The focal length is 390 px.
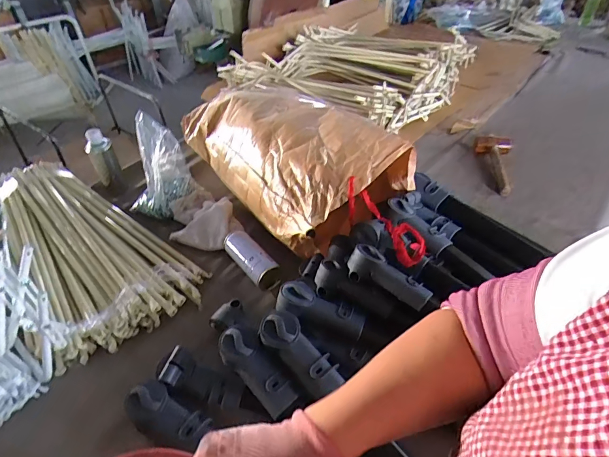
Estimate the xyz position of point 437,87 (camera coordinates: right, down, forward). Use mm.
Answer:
(518, -551, 1506)

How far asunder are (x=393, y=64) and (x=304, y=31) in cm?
50.1

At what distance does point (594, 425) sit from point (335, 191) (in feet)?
2.142

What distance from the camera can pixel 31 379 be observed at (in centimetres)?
68.4

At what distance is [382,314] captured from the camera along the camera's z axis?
725 millimetres

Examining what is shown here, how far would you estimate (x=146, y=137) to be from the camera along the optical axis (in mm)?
978

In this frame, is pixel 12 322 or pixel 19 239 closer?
pixel 12 322

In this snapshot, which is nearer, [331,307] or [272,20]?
[331,307]

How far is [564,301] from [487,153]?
1.079 meters

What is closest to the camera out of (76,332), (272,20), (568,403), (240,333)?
(568,403)

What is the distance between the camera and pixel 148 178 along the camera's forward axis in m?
1.020

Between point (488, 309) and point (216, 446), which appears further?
point (488, 309)

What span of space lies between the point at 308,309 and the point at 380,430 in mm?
383

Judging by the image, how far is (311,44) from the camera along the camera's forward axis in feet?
6.055

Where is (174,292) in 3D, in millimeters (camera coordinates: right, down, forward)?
(-271, 133, 807)

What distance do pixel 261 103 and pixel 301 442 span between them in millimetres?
944

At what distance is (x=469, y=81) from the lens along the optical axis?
175.5 cm

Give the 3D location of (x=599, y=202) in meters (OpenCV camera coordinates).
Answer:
(0.801, -0.072, 1.049)

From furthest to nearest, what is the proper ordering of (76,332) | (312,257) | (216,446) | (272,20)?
(272,20) > (312,257) > (76,332) > (216,446)

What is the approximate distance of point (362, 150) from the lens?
84.7 cm

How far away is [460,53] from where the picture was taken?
1.715m

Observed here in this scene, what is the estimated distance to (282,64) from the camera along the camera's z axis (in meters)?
1.695

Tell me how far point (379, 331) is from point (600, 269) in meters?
0.461
